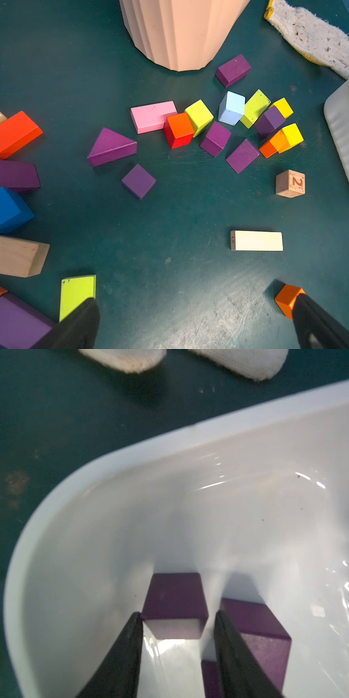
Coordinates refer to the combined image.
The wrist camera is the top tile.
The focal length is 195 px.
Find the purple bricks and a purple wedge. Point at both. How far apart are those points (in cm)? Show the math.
Purple bricks: at (112, 146), depth ≈ 22.4 cm
Purple wedge: at (242, 156), depth ≈ 28.6 cm
Difference in the image plane ≈ 16.3 cm
Depth difference = 28.6 − 22.4 = 6.2 cm
Straight-line distance = √(difference in the image plane² + depth difference²) = √(16.3² + 6.2²) = 17.4 cm
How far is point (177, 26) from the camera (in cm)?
22.5
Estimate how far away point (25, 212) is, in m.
0.193
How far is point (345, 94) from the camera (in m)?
0.329
